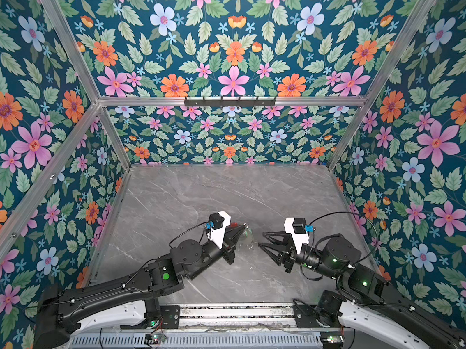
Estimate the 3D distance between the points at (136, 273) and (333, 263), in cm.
45.2
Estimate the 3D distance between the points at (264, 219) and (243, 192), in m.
0.180
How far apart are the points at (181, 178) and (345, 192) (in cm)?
89.0
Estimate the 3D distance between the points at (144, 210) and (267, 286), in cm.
65.1
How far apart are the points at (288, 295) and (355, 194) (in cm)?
62.1
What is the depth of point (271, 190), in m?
1.124
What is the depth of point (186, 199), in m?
1.088
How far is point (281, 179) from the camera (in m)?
1.169
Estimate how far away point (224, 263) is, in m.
0.877
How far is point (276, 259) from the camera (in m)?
0.581
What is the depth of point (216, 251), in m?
0.555
